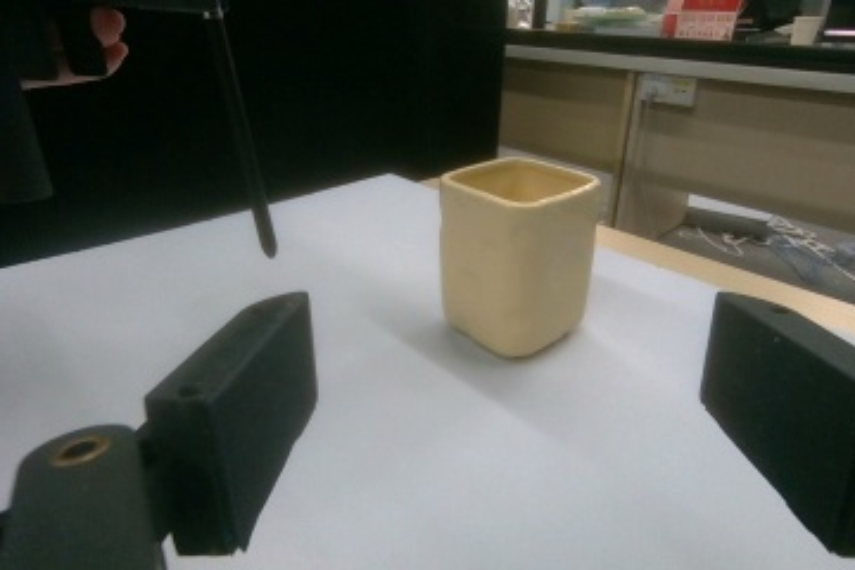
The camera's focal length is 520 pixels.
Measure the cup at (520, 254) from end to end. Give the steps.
Actual size ~ 13.8 cm
Opposite edges: (520, 160), (520, 355)
Size in the image = 355 - 160 = 195 px
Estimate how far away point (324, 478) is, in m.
0.258
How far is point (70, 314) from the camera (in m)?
0.386
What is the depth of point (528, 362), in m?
0.343
